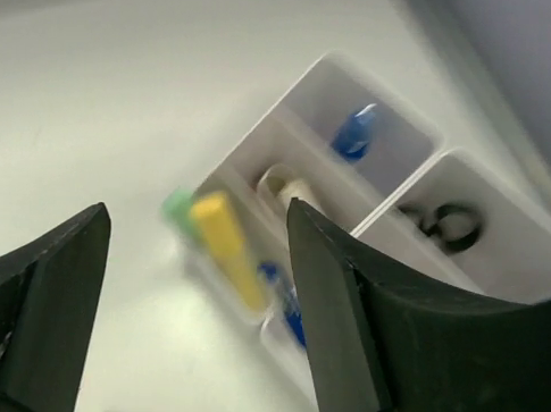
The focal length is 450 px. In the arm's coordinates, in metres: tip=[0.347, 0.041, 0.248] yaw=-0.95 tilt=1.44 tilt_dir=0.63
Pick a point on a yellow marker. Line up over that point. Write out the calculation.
Yellow marker: pixel (213, 212)
Spot straight below the gripper: (227, 339)
Error right in the image ≈ -0.002 m
Error up in the image ≈ 0.053 m
Image right, in the arm's axes = (cos(yaw), sin(yaw)) = (cos(-0.95), sin(-0.95)) = (0.582, -0.813)
Image up, in the arm's axes = (-sin(yaw), cos(yaw)) = (0.813, 0.582)
Move = error right × image right + error up × image up = -0.002 × (0.582, -0.813) + 0.053 × (0.813, 0.582) = (0.042, 0.032) m
Goal = tip + move = (0.347, 0.041) + (0.042, 0.032) = (0.389, 0.073) m
Length of the move = √(0.042² + 0.032²) = 0.053 m
Lined up already (within 0.02 m)? 0.053 ≥ 0.02, so no
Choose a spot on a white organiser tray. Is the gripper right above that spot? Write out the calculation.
White organiser tray: pixel (520, 261)
Spot straight below the gripper: (227, 339)
Error right in the image ≈ 0.174 m
Error up in the image ≈ 0.022 m
Image right, in the arm's axes = (cos(yaw), sin(yaw)) = (cos(-0.95), sin(-0.95)) = (0.582, -0.813)
Image up, in the arm's axes = (-sin(yaw), cos(yaw)) = (0.813, 0.582)
Move = error right × image right + error up × image up = 0.174 × (0.582, -0.813) + 0.022 × (0.813, 0.582) = (0.119, -0.129) m
Goal = tip + move = (0.347, 0.041) + (0.119, -0.129) = (0.466, -0.088) m
Length of the move = √(0.119² + (-0.129)²) = 0.176 m
Lined up (within 0.02 m)? 0.176 ≥ 0.02, so no
